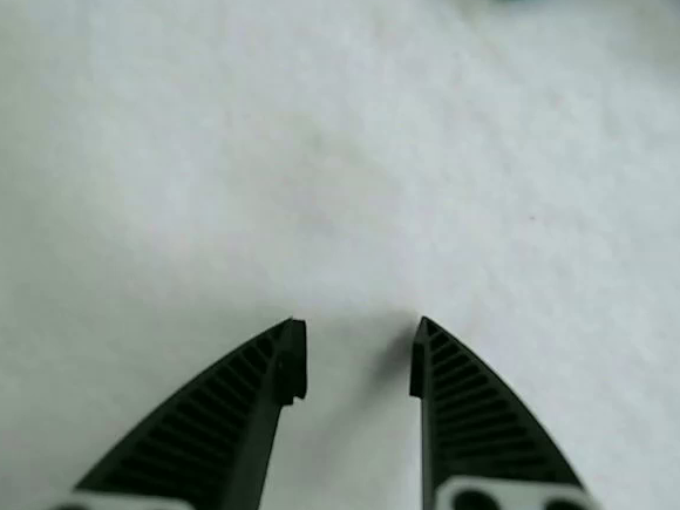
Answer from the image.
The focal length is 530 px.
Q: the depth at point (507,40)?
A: Maybe 13.9 centimeters.
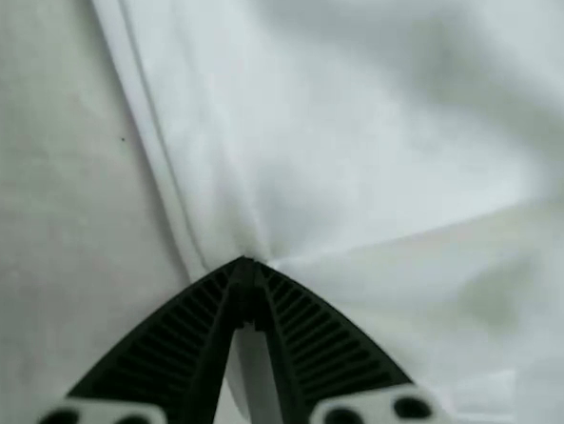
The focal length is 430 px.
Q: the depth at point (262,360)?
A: Maybe 12.9 centimeters.
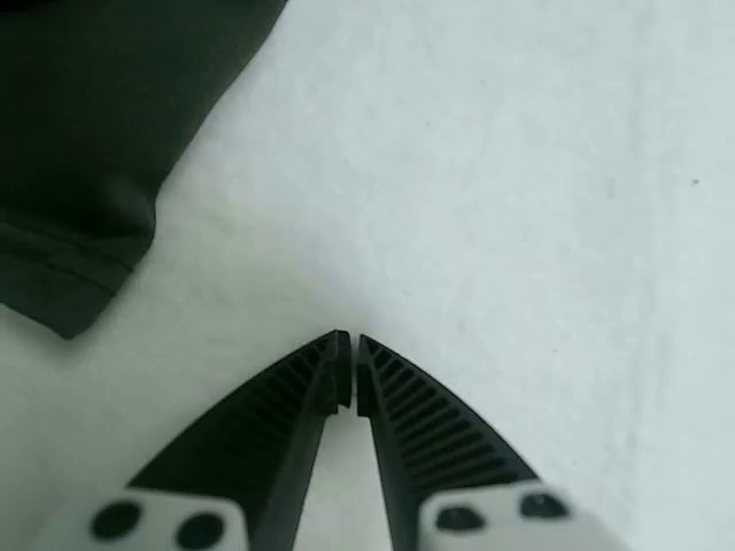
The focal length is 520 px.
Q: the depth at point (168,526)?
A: Maybe 7.2 centimeters.
